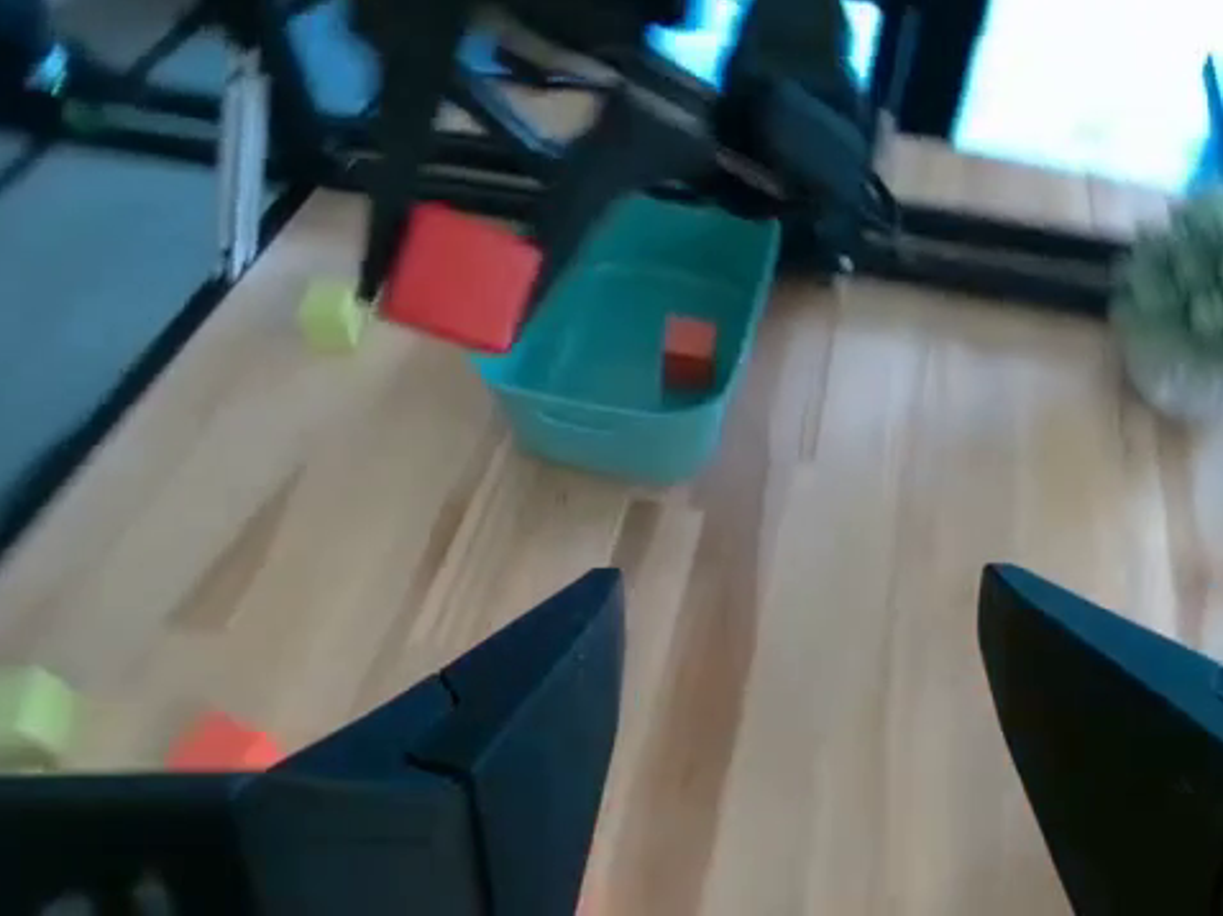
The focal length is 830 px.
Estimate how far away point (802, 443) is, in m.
0.51
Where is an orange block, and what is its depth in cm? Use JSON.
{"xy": [218, 748], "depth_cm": 37.1}
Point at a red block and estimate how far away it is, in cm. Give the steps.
Position in the image: (464, 267)
Endpoints: (399, 257), (527, 301)
Apparent size = sqrt((527 - 399)^2 + (301 - 257)^2) = 135 px
True size ≈ 3.5 cm
Depth = focal length * true size / apparent size = 830 * 3.5 / 135 = 21.5 cm
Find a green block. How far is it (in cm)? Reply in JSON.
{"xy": [14, 712], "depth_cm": 36.0}
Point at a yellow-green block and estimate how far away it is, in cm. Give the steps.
Position in the image: (333, 318)
Endpoints: (332, 285), (332, 351)
Apparent size = 351 - 285 = 66 px
True size ≈ 4.3 cm
Depth = focal length * true size / apparent size = 830 * 4.3 / 66 = 54.1 cm
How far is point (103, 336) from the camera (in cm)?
53.9
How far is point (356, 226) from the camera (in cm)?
61.6
